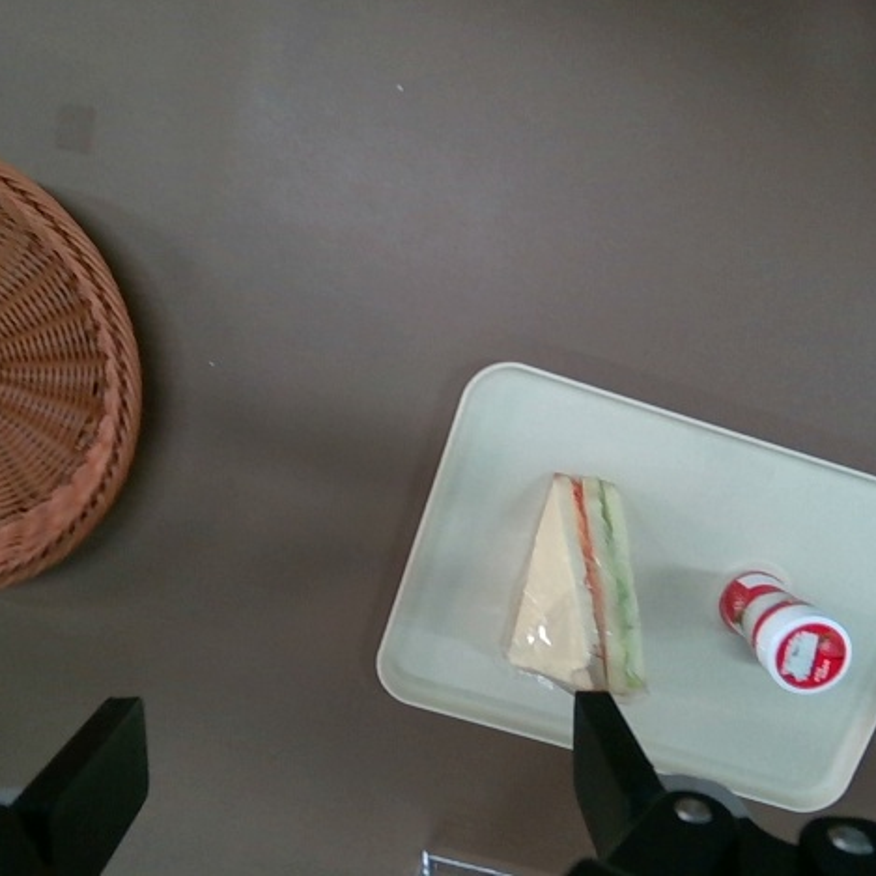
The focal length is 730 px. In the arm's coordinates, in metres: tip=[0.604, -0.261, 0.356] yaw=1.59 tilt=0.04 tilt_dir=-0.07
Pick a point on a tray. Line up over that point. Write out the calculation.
Tray: pixel (721, 503)
Where the gripper would land: (390, 410)
Error right in the picture ≈ 0.239 m
Error up in the picture ≈ -0.070 m
Picture right, in the arm's axes = (cos(yaw), sin(yaw)) = (cos(1.59), sin(1.59)) = (-0.019, 1.000)
Picture up, in the arm's axes = (-sin(yaw), cos(yaw)) = (-1.000, -0.019)
Move = error right * picture right + error up * picture up = 0.239 * (-0.019, 1.000) + (-0.070) * (-1.000, -0.019) = (0.065, 0.240) m
Goal = tip + move = (0.604, -0.261) + (0.065, 0.240) = (0.669, -0.021) m
Distance to move = sqrt(0.065^2 + 0.240^2) = 0.249 m
Lined up before moving (within 0.02 m)? 0.249 >= 0.02, so no
